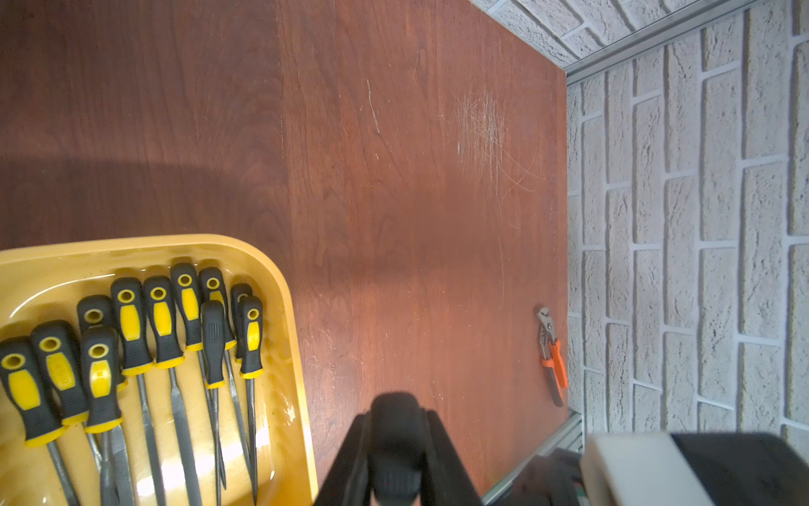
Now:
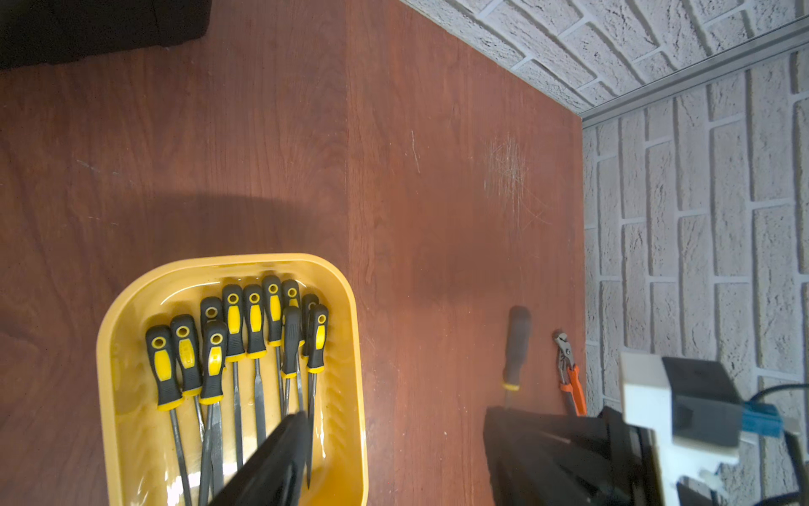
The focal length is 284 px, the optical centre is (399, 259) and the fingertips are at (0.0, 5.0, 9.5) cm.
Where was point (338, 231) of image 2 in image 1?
[276, 205]
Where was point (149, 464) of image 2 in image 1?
out of view
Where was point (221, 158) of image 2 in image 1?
[95, 110]
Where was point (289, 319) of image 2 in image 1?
[208, 318]
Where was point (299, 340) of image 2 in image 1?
[225, 341]
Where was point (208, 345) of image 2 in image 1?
[88, 359]
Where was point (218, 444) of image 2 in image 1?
[124, 475]
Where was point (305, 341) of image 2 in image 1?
[236, 341]
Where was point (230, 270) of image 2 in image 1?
[125, 259]
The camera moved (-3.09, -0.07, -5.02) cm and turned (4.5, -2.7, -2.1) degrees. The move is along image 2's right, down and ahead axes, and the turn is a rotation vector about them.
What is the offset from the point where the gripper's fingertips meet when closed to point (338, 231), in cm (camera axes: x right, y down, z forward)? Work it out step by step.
Same point in image 1: (276, 205)
Lens distortion: small
Without the rotation = (276, 205) rotated by (-4.5, 2.7, 2.1) degrees = (295, 225)
Shift in x = 295 - 338 = -43 px
Pixels from centre = 295 - 399 = -104 px
Depth = (focal length * move right - pixels from centre * move ahead) / shift = (284 * (-3.09) - (-104) * (-5.02)) / (-43) = (-877.56 - 522.08) / (-43) = -1399.64 / (-43) = 32.5 cm
Right of the camera ≈ -7.0 cm
Down from the camera ≈ -2.9 cm
From the fingertips = (right, down, depth) - fingertips = (-7.0, -2.9, 32.5) - (0.0, 5.0, 9.5) = (-7.0, -7.9, 23.0) cm
Between the fingers? no
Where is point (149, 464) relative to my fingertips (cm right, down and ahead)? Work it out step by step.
Same point in image 1: out of view, so can't triangulate
Depth ≈ 21.3 cm
Right of the camera ≈ -18.9 cm
Down from the camera ≈ 14.5 cm
From the fingertips = (right, down, depth) - fingertips = (-18.9, 14.5, 21.3) - (0.0, 5.0, 9.5) = (-18.9, 9.5, 11.8) cm
Between the fingers? no
